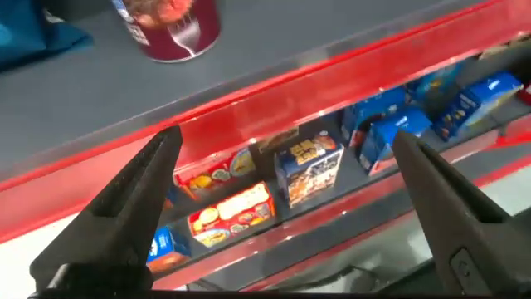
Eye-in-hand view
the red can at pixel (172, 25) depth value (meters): 0.17
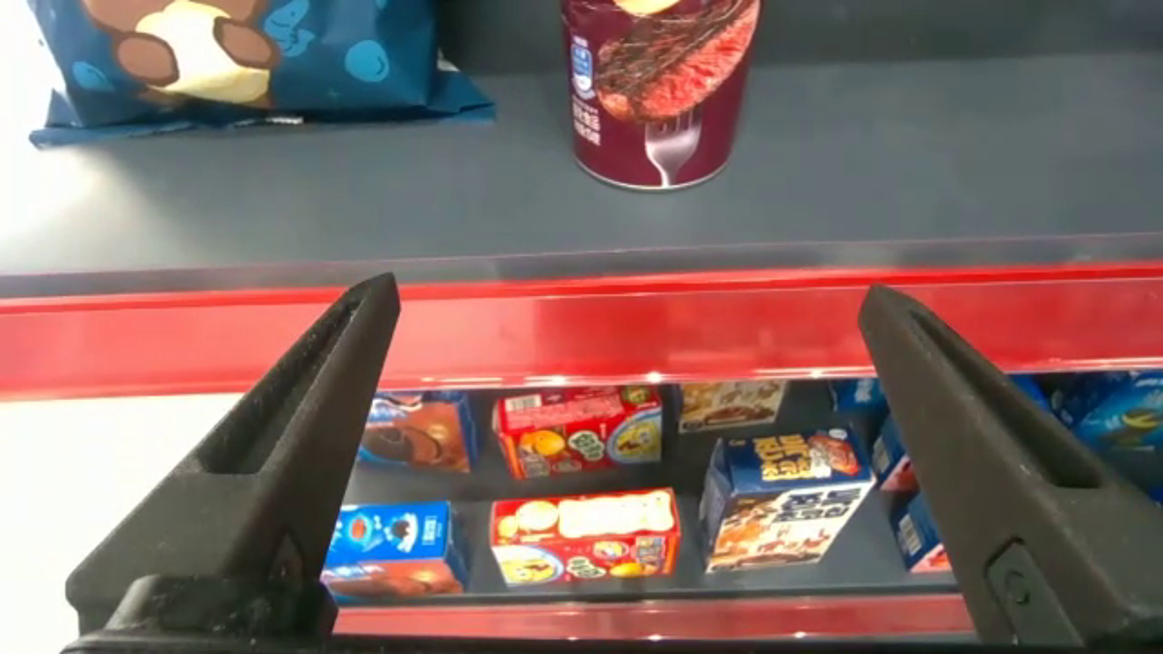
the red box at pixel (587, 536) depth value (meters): 0.45
